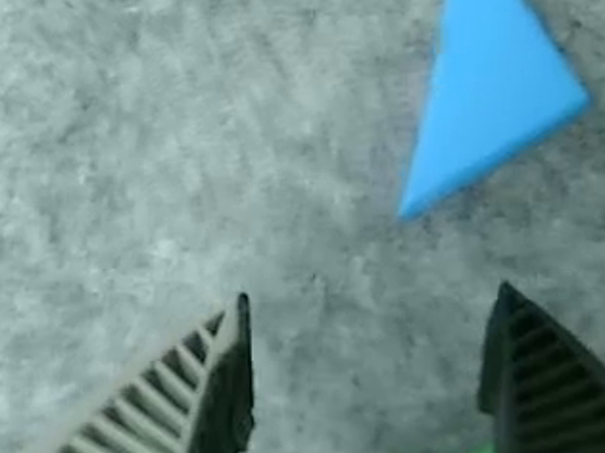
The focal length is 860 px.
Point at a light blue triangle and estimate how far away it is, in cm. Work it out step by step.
Position in the image: (488, 75)
Edges: (430, 72), (584, 105)
Apparent size = √((584 - 430)² + (105 - 72)²) = 157 px
Actual size ≈ 2.5 cm
Distance from the camera = focal length × actual size / apparent size = 860 × 2.5 / 157 = 13.7 cm
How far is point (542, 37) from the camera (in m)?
0.138
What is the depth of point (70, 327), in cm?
14.9
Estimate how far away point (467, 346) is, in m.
0.139
